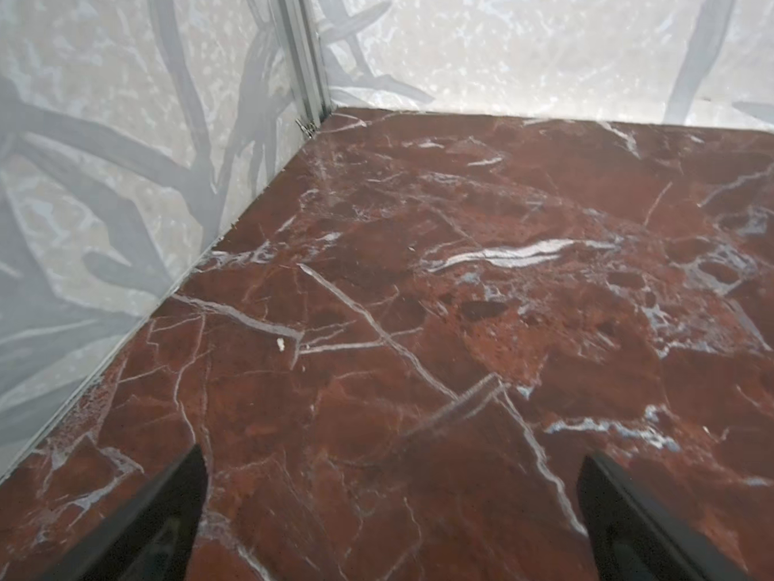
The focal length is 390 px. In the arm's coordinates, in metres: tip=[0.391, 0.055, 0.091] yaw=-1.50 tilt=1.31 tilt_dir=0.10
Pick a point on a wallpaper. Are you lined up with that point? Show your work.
Wallpaper: pixel (728, 18)
Spot straight below the gripper: (410, 568)
Gap right in the image ≈ 0.287 m
Gap up in the image ≈ 0.324 m
Image right, in the arm's axes = (cos(yaw), sin(yaw)) = (cos(-1.50), sin(-1.50)) = (0.071, -0.997)
Image up, in the arm's axes = (-sin(yaw), cos(yaw)) = (0.997, 0.071)
Move = gap right * image right + gap up * image up = 0.287 * (0.071, -0.997) + 0.324 * (0.997, 0.071) = (0.343, -0.263) m
Goal = tip + move = (0.391, 0.055) + (0.343, -0.263) = (0.734, -0.208) m
Distance to move = sqrt(0.343^2 + (-0.263)^2) = 0.432 m
Lined up (within 0.02 m)? 0.432 >= 0.02, so no
